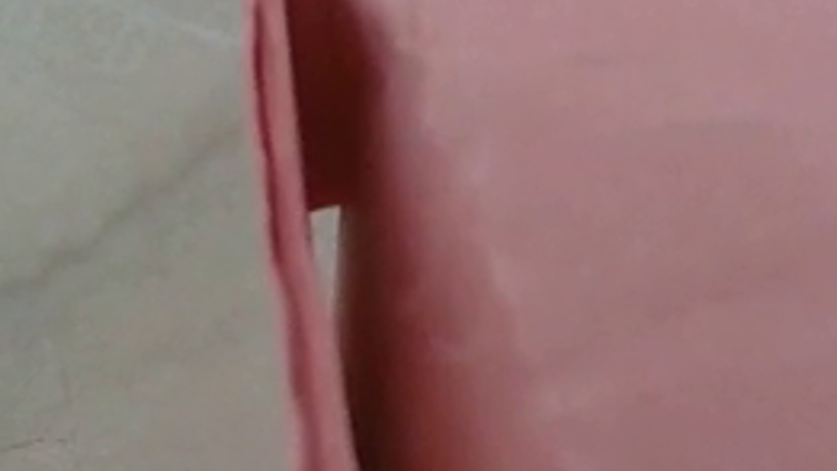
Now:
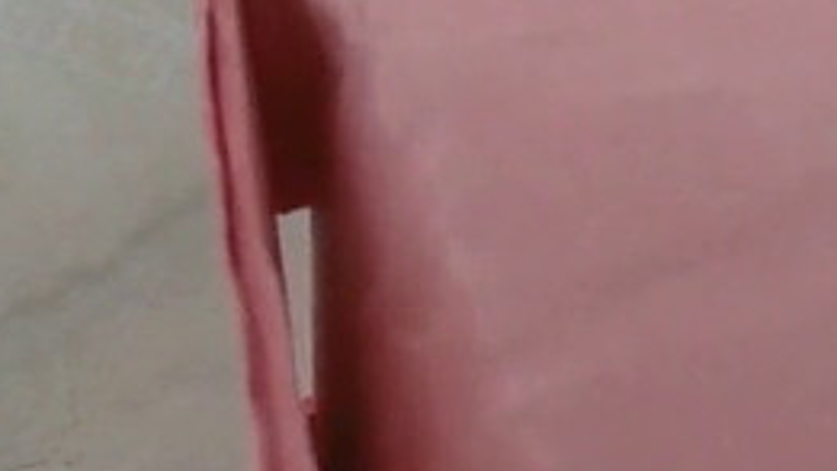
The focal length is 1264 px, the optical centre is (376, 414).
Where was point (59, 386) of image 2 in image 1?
[49, 365]
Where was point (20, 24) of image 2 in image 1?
out of view
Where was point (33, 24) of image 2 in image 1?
[7, 11]
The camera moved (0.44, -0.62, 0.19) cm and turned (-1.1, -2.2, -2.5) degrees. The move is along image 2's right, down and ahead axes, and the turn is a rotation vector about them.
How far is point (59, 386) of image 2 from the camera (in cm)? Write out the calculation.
Same point in image 1: (49, 365)
Lens distortion: small
With the camera's turn undone = (49, 365) rotated by (1.1, 2.2, 2.5) degrees = (103, 328)
Disparity in y = 328 − 386 = -58 px
Pixels from centre = 328 − 414 = -86 px
Depth = (focal length × move down − pixels from centre × move ahead) ÷ disparity = (1264 × (-0.62) − (-86) × 0.19) ÷ (-58) = (-783.68 − (-16.34)) ÷ (-58) = -767.34 ÷ (-58) = 13.2 cm
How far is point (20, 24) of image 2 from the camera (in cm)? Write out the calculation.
Same point in image 1: out of view, so can't triangulate
Depth by eye ≈ 14.1 cm
